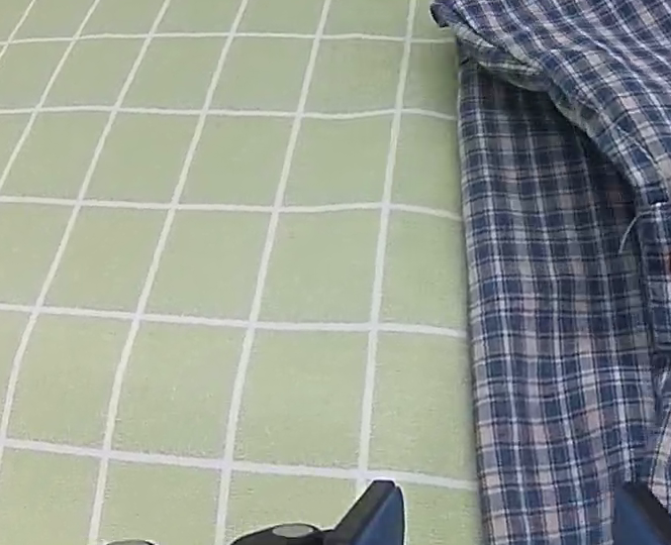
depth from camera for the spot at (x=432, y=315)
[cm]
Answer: 26
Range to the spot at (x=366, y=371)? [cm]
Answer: 25
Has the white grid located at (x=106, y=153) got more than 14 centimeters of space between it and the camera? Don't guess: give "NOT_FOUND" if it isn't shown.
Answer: Yep
